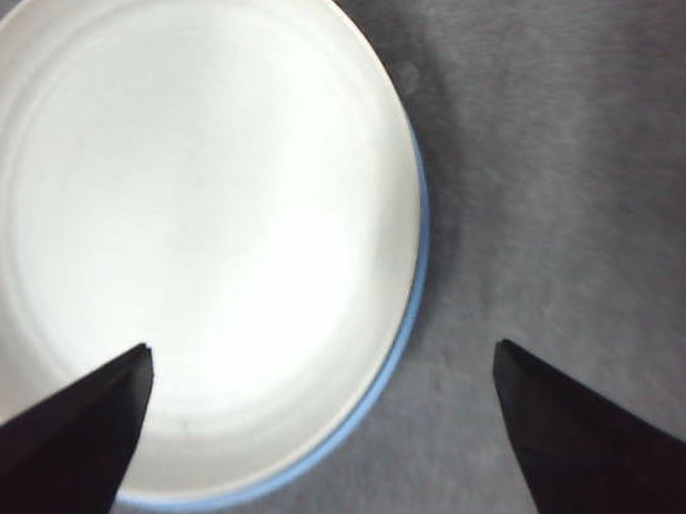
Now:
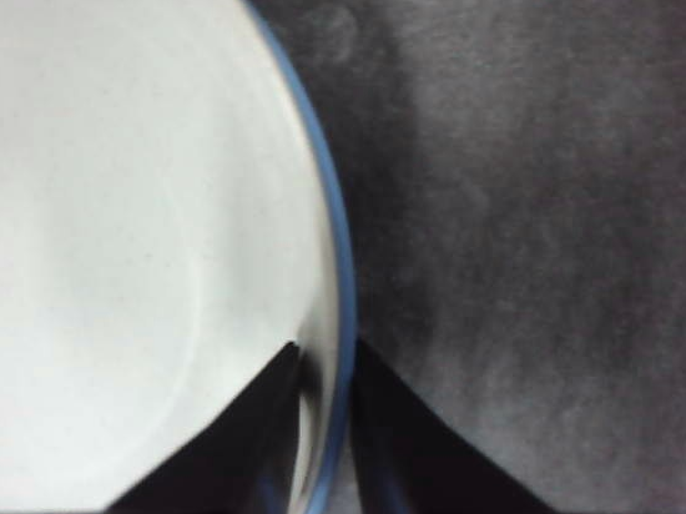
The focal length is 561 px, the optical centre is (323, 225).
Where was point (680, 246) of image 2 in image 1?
[610, 203]
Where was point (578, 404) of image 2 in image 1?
[550, 299]
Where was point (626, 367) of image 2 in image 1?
[579, 275]
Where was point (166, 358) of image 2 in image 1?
[287, 274]
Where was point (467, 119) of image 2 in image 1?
[485, 129]
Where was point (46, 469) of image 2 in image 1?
[198, 350]
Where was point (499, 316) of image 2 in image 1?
[503, 246]
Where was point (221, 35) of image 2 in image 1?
[342, 73]
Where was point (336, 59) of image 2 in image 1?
[406, 92]
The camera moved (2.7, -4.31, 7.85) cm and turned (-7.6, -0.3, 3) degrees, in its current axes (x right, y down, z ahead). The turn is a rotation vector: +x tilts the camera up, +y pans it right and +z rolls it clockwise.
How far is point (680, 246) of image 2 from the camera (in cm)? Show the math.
Same point in image 1: (610, 203)
Lens distortion: small
With the camera's turn undone = (610, 203) rotated by (7.6, 0.3, -3) degrees = (615, 112)
Parallax in y = 112 - 246 = -134 px
Pixels from centre = 112 - 225 = -113 px
Depth = (focal length · move down - pixels from centre · move ahead) / parallax = (561 · (-4.31) - (-113) · 7.85) / (-134) = (-2417.91 - (-887.05)) / (-134) = -1530.86 / (-134) = 11.4 cm
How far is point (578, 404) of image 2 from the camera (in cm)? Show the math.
Same point in image 1: (550, 299)
Lens distortion: small
With the camera's turn undone = (550, 299) rotated by (7.6, 0.3, -3) degrees = (553, 212)
Parallax in y = 212 - 404 = -192 px
Pixels from centre = 212 - 225 = -13 px
Depth = (focal length · move down - pixels from centre · move ahead) / parallax = (561 · (-4.31) - (-13) · 7.85) / (-192) = (-2417.91 - (-102.05)) / (-192) = -2315.86 / (-192) = 12.1 cm
